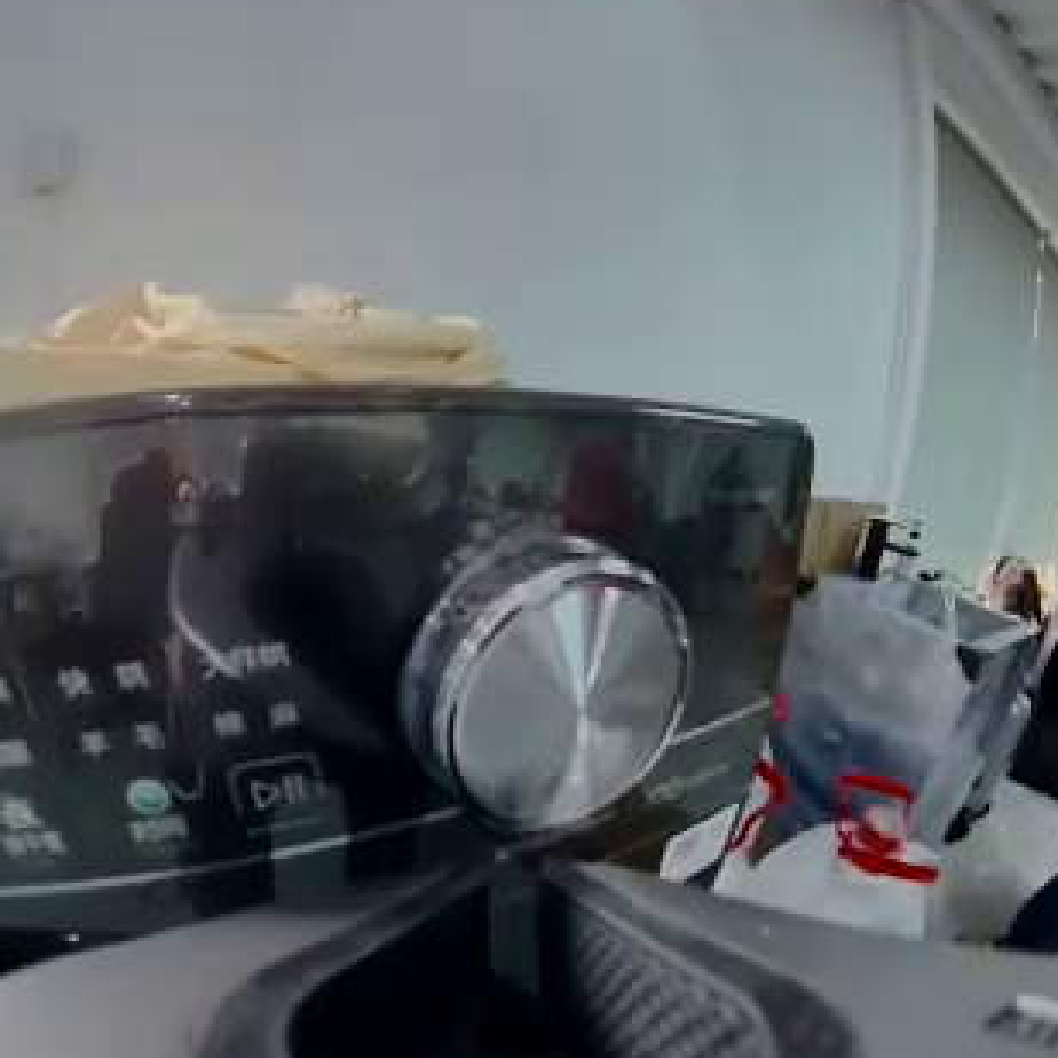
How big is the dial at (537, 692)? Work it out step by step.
True size ≈ 6.3 cm
Edge pixels: (475, 807), (613, 554)
Apparent size = √((613 − 475)² + (807 − 554)²) = 288 px
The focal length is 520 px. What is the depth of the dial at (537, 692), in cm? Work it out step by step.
Distance from the camera = focal length × true size ÷ apparent size = 520 × 6.3 ÷ 288 = 11.4 cm
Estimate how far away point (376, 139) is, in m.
0.612
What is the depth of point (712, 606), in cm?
13.3
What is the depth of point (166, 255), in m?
0.571
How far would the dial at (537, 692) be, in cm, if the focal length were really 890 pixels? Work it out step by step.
Distance from the camera = focal length × true size ÷ apparent size = 890 × 6.3 ÷ 288 = 19.5 cm
